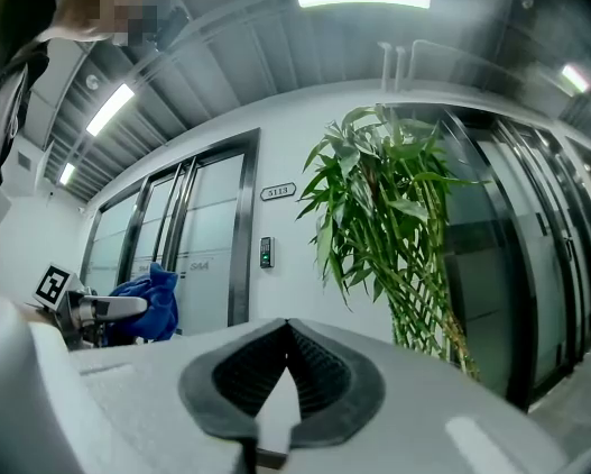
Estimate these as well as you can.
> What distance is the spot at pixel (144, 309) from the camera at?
180 millimeters
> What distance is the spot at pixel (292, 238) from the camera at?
1017 millimeters
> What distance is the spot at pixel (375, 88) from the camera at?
1396 millimeters
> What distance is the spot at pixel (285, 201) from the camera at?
1120 millimeters
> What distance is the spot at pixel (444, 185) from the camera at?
448 millimeters
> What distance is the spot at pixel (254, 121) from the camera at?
1587 millimeters
